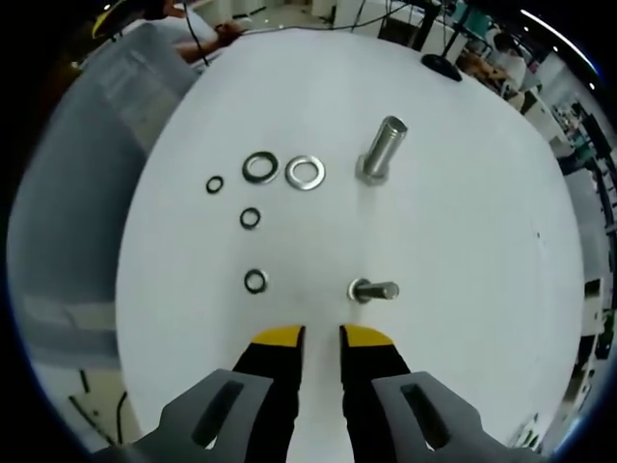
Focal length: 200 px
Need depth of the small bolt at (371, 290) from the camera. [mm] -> 113 mm
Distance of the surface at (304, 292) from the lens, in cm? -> 14.8 cm
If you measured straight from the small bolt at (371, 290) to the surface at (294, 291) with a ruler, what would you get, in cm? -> 6.0 cm
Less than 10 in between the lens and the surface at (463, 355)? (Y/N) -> Y
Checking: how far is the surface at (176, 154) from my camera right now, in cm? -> 17.5 cm
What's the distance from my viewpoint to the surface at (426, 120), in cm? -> 21.2 cm
